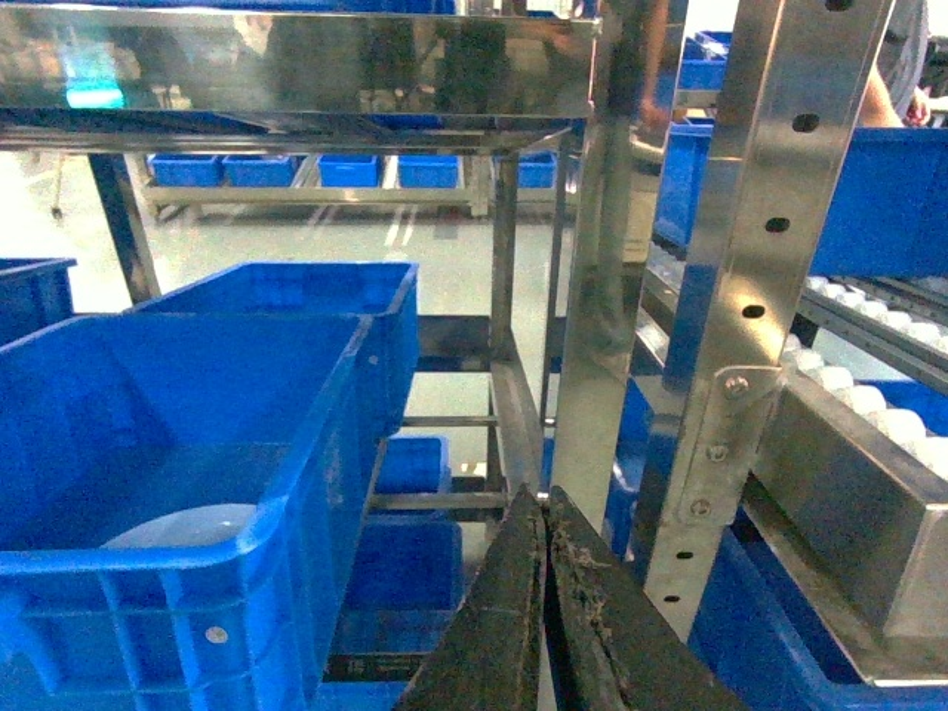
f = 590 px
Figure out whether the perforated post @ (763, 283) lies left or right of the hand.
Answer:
right
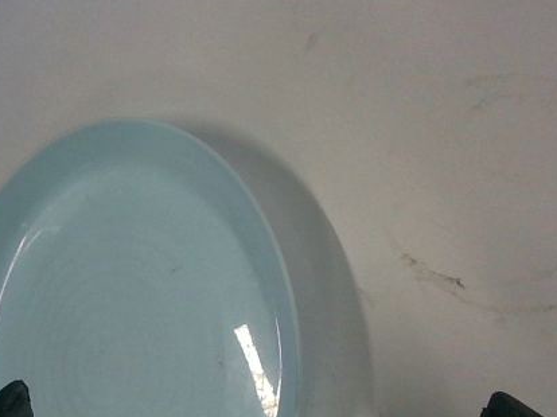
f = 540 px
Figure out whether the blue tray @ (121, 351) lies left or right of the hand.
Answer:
left
